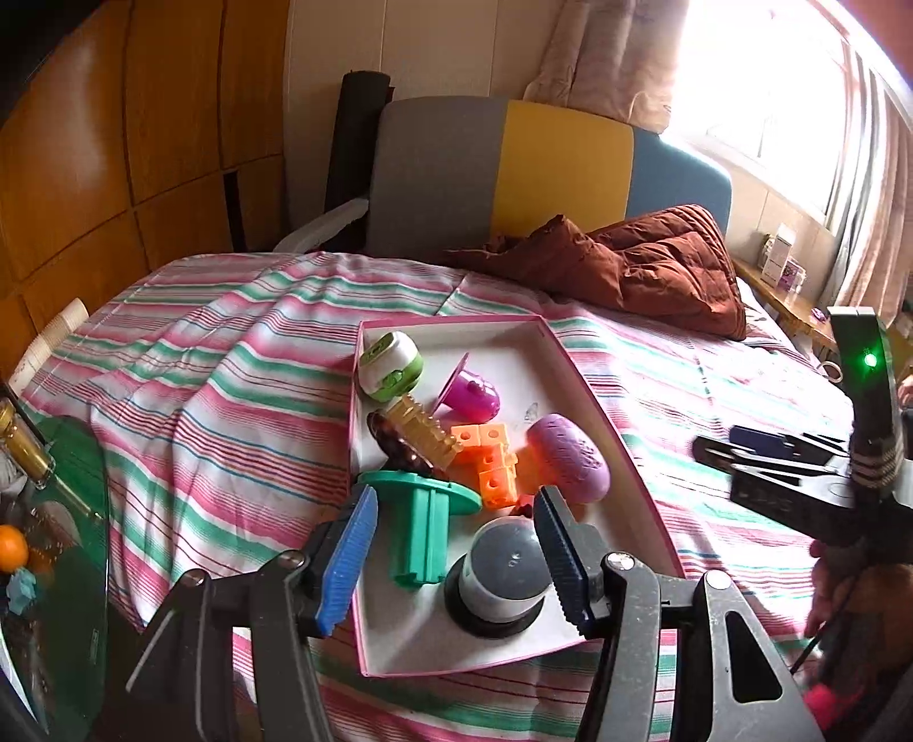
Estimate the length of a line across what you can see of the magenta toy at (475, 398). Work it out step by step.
Physical size ≈ 4.5 cm
Edge pixels: (447, 382), (498, 411)
Size in the image = √((498 − 447)² + (411 − 382)²) = 59 px
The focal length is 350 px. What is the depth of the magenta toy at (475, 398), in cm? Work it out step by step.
Depth = focal length × physical size / size in the image = 350 × 4.5 / 59 = 26.7 cm
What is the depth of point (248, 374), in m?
0.31
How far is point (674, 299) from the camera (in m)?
0.43
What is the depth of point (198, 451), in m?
0.23
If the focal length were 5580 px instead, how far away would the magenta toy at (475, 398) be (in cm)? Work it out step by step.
Depth = focal length × physical size / size in the image = 5580 × 4.5 / 59 = 425.6 cm
